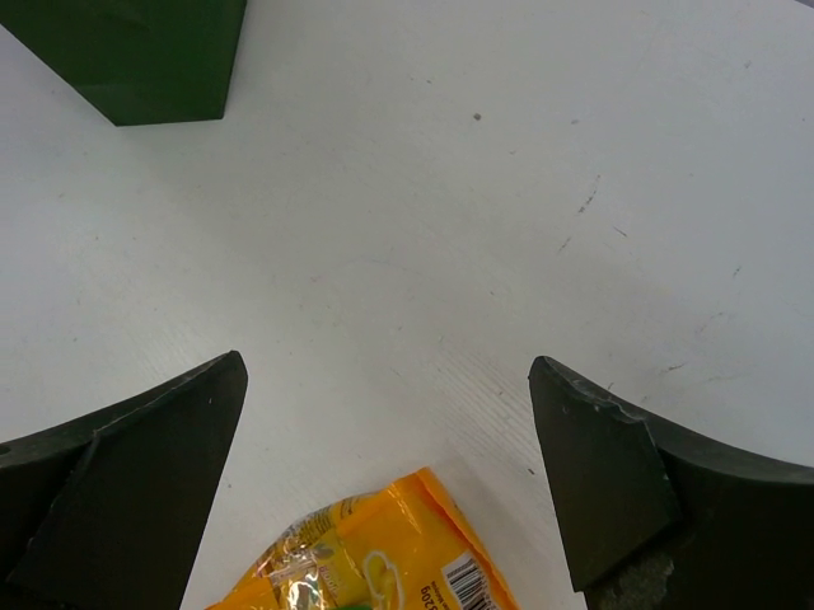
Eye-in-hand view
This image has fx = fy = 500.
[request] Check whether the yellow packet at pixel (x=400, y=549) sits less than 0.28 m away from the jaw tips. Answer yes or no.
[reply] yes
